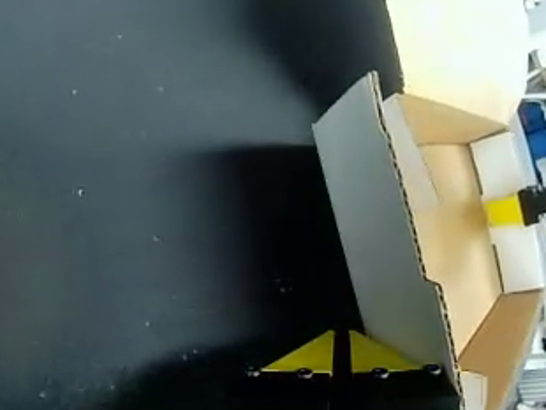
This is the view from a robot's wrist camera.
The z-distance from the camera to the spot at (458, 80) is 14.8 cm.
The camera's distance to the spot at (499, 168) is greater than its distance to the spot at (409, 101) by 12.9 cm.
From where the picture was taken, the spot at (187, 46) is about 11.6 cm away.
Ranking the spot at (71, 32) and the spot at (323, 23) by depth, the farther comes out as the spot at (323, 23).
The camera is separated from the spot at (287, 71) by 14.7 cm.
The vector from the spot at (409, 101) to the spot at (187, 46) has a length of 8.1 cm.
